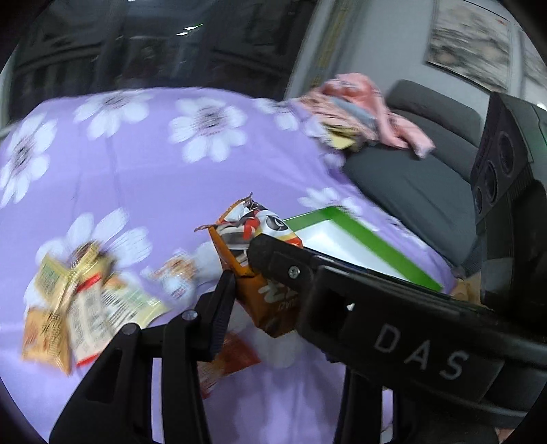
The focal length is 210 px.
What is the depth value of point (424, 257)? [m] Roughly is fine.
approximately 0.51 metres
What is the depth value of the orange panda snack packet at (266, 308)? [m] Roughly is fine.
approximately 0.10 metres
What is the depth value of the purple flowered tablecloth at (170, 164)? [m] Roughly is fine.
approximately 0.47 metres
What is the depth value of point (198, 124)? [m] Roughly is fine.
approximately 0.51 metres
What is the depth value of the pink cloth at (362, 106)? [m] Roughly is fine.
approximately 0.74 metres
What is the depth value of the red packet at (227, 362)? [m] Roughly is fine.
approximately 0.17 metres
distance from camera to the grey sofa at (418, 163)? [m] Roughly is fine.
approximately 0.69 metres
does the camera sit more than 0.7 metres from point (425, 266)
Yes or no?
no
